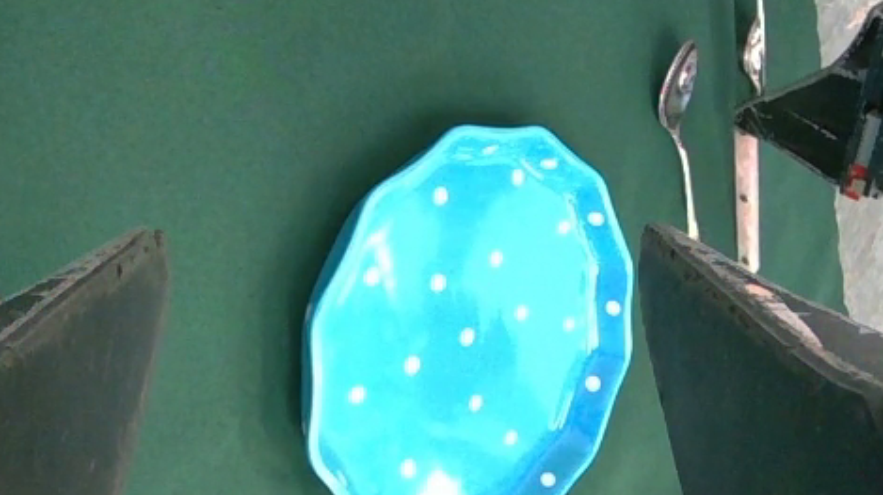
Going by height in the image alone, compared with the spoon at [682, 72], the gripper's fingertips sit lower.
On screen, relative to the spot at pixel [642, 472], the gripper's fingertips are higher.
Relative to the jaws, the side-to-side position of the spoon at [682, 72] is 16.0 centimetres to the right.
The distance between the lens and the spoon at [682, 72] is 46.9 centimetres.
